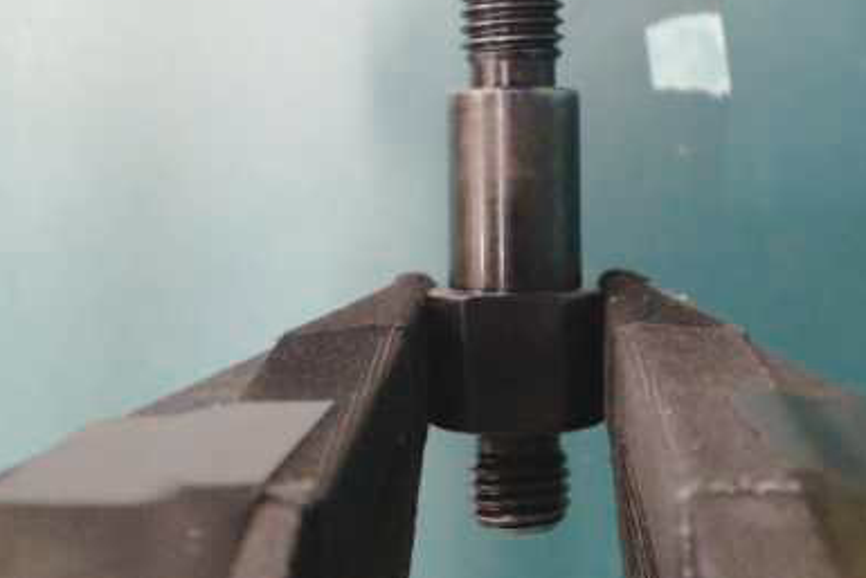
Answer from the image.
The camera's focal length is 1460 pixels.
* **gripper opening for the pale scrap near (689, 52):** 1 centimetre
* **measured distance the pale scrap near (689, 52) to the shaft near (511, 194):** 6 centimetres
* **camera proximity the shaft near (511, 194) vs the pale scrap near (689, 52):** The shaft
